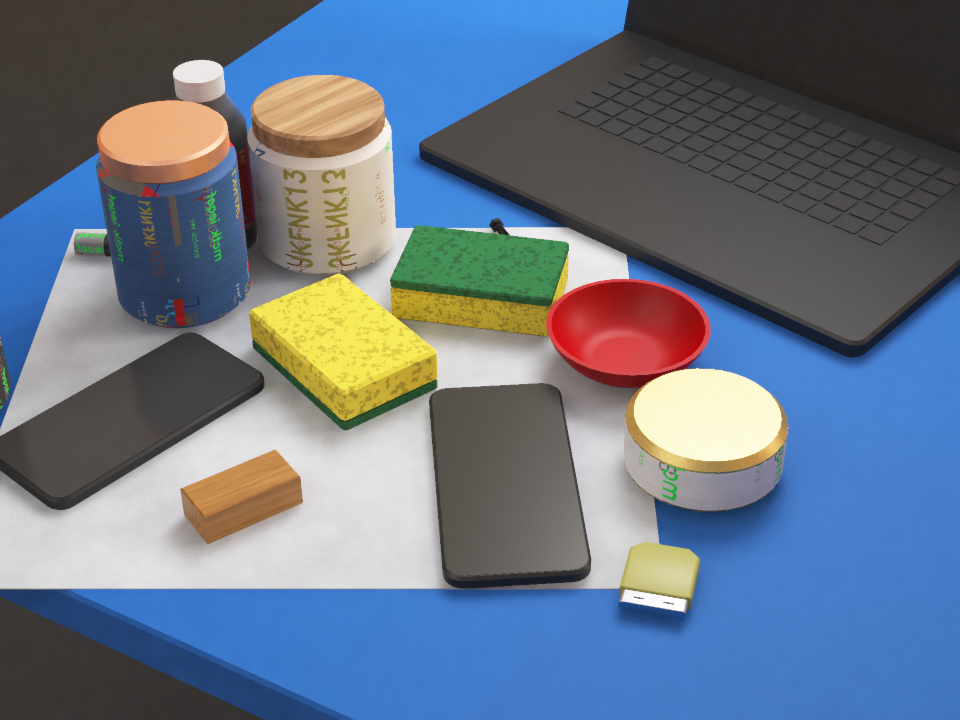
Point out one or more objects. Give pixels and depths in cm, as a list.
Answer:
- phone (125, 419): 91.4 cm
- laptop (750, 154): 113.0 cm

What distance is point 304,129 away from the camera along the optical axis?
0.98 metres

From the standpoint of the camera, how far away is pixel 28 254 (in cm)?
106.2

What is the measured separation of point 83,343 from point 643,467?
1.143ft

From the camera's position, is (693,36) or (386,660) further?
(693,36)

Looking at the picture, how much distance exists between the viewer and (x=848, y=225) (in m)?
1.06

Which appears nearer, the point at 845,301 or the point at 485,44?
the point at 845,301

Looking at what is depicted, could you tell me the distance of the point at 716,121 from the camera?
116.9 centimetres

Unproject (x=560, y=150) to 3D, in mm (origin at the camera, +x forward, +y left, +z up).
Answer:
(1138, -55, 143)

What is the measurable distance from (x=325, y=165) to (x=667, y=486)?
29.2 centimetres

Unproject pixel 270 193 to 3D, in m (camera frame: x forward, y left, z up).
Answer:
(1.008, 0.127, 0.101)

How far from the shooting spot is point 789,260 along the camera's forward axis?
1.03 metres

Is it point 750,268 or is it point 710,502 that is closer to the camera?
point 710,502

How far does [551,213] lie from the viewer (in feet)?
3.56

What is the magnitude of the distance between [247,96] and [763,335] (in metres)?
0.45

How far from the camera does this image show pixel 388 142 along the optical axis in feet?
3.32

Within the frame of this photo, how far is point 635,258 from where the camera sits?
3.443 feet

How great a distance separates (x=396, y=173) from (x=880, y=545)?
0.45 metres
